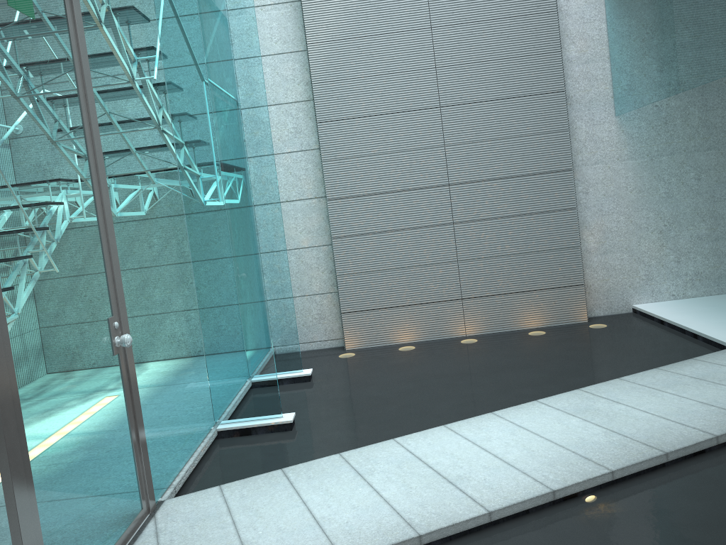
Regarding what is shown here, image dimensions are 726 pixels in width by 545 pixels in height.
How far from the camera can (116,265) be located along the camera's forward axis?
96.0 inches

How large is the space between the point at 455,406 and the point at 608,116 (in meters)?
3.00

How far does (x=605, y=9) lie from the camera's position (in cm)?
510

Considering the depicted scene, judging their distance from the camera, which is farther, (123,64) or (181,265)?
(181,265)

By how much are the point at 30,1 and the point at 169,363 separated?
5.21 feet

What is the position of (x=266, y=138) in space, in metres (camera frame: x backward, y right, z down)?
(-4.29, -0.66, -0.77)

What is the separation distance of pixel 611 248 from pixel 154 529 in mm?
4201

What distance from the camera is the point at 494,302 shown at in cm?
511

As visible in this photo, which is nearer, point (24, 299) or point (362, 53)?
point (24, 299)

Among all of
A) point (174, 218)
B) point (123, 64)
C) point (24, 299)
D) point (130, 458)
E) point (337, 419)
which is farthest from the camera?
point (337, 419)

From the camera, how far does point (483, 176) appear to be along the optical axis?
16.5 ft

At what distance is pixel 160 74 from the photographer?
3277mm

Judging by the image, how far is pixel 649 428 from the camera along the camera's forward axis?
2.71 m

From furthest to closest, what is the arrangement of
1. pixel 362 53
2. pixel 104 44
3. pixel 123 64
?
pixel 362 53 > pixel 123 64 > pixel 104 44

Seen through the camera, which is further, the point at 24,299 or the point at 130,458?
the point at 130,458

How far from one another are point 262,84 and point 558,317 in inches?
116

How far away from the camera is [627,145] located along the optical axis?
518cm

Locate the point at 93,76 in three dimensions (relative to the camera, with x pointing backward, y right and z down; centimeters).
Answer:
(-246, -105, -68)

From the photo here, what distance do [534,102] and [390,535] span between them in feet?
12.5

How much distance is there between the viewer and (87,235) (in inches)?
88.7

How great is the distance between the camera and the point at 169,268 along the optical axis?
3.05 metres

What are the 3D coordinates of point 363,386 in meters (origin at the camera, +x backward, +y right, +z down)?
(-4.08, 0.00, 0.88)

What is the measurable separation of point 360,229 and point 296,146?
2.92ft
